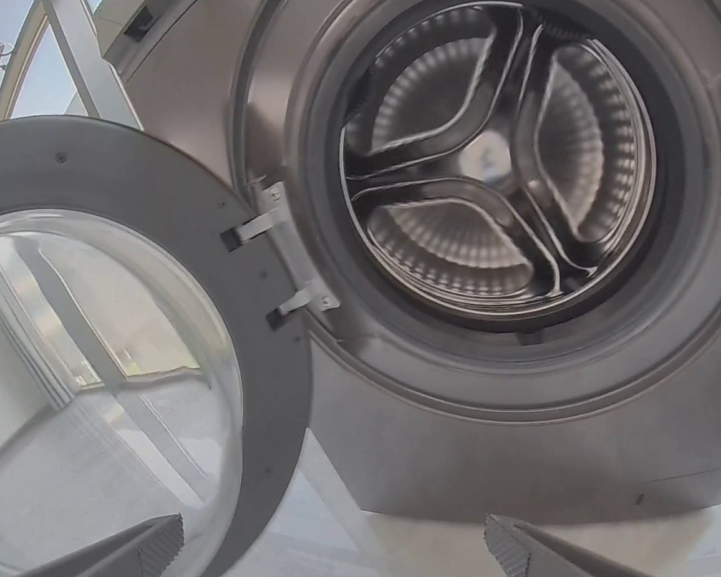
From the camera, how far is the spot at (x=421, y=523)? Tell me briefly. Estimated at 17 in.
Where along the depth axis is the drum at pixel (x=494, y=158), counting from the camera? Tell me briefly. Around 18 in.
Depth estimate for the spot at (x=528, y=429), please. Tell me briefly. 12 in, roughly.
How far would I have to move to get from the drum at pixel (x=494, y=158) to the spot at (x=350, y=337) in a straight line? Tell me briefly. Roughly 14 in.
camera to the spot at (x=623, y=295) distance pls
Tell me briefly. Around 10 in.
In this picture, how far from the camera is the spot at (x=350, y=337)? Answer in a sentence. It's roughly 13 in from the lens.
